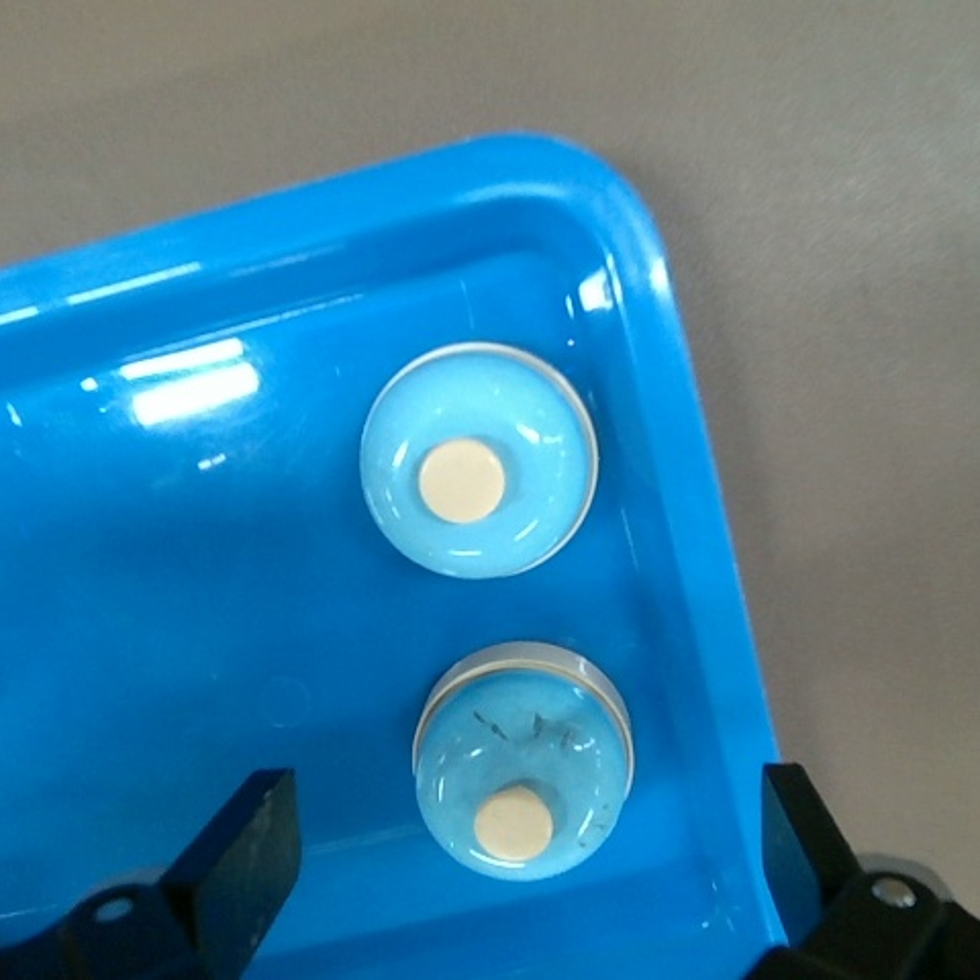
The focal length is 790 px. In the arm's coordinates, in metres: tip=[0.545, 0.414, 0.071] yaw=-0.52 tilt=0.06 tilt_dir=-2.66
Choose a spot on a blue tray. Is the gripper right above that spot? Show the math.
Blue tray: at (170, 603)
Going straight down, the gripper lands at: (543, 691)
Offset right in the image ≈ -0.112 m
Offset up in the image ≈ 0.017 m
Image right, in the arm's axes = (cos(yaw), sin(yaw)) = (cos(-0.52), sin(-0.52)) = (0.868, -0.497)
Image up, in the arm's axes = (-sin(yaw), cos(yaw)) = (0.497, 0.868)
Move = offset right * image right + offset up * image up = -0.112 * (0.868, -0.497) + 0.017 * (0.497, 0.868) = (-0.089, 0.070) m
Target = tip + move = (0.545, 0.414) + (-0.089, 0.070) = (0.456, 0.484) m
Length of the move = sqrt((-0.089)^2 + 0.070^2) = 0.113 m
Lined up (within 0.02 m)? 0.113 >= 0.02, so no
